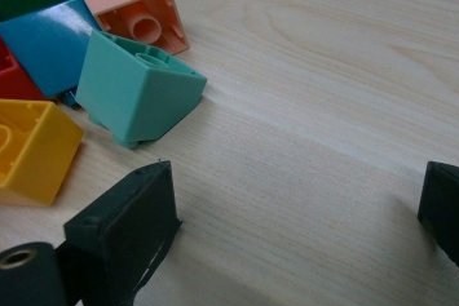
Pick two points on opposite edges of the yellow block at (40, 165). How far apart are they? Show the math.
Real size ≈ 3.5 cm
Endpoints: (40, 101), (40, 204)
Size in pixels = 204 - 101 = 103 px
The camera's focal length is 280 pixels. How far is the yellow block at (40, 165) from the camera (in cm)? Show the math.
Distance = focal length * real size / size in pixels = 280 * 3.5 / 103 = 9.5 cm
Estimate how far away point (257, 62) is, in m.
0.136
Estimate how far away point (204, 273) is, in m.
0.092
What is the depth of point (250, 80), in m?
0.131
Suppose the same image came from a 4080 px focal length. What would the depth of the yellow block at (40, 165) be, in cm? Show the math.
Distance = focal length * real size / size in pixels = 4080 * 3.5 / 103 = 138.6 cm
